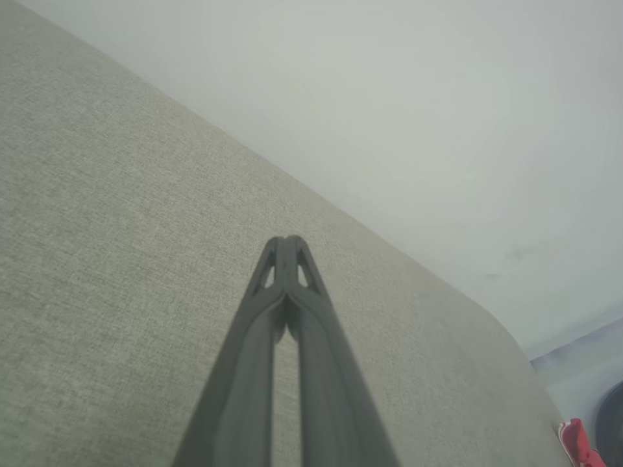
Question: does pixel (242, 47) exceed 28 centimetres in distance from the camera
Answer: yep

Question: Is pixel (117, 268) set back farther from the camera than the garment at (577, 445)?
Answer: nope

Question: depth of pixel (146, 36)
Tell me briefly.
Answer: 46.8 centimetres, roughly.

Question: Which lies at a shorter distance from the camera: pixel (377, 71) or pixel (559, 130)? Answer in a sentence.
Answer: Pixel (377, 71) is closer.

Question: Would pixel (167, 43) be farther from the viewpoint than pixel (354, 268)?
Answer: yep

